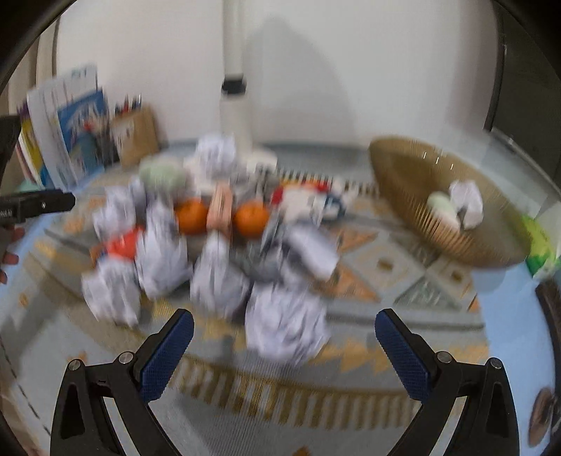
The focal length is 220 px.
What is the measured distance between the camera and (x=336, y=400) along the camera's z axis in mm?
109

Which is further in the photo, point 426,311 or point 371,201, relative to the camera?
point 371,201

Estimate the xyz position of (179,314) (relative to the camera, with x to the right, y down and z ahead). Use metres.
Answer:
(-0.052, 0.035, 0.095)

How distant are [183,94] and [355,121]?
1.068 feet

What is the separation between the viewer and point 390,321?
0.293 ft

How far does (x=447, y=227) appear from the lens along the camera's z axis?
15.2cm

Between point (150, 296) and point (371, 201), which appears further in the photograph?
point (371, 201)

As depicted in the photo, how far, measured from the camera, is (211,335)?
0.460ft

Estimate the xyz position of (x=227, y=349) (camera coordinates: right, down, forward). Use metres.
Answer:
(-0.039, 0.073, 0.134)

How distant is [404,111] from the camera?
263mm

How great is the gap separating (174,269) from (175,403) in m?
0.103

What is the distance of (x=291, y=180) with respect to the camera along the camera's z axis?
0.282 m

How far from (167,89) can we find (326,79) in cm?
30.4

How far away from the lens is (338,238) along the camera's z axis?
209 mm

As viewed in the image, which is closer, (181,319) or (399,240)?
(181,319)

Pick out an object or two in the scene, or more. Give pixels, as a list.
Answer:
- green wipes pack (540,246)
- dark screen (526,70)
- amber ribbed glass plate (414,196)
- paper ball (468,203)

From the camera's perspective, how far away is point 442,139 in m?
0.270

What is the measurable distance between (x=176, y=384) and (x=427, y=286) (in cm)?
22.4
